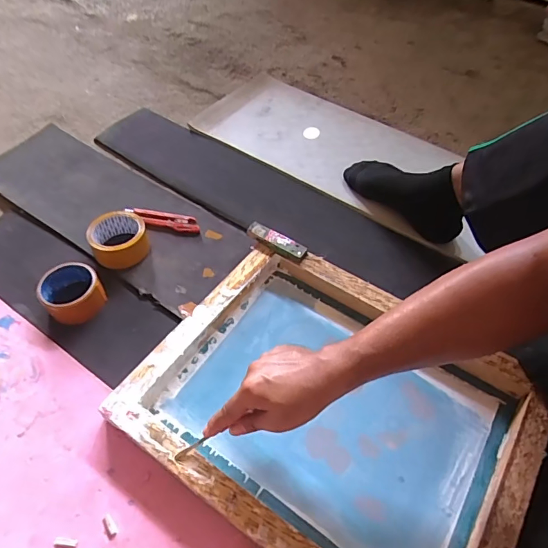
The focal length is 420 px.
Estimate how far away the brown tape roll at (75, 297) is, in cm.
66.8
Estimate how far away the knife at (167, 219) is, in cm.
78.6
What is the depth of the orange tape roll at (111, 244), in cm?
73.3
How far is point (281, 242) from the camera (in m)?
0.695
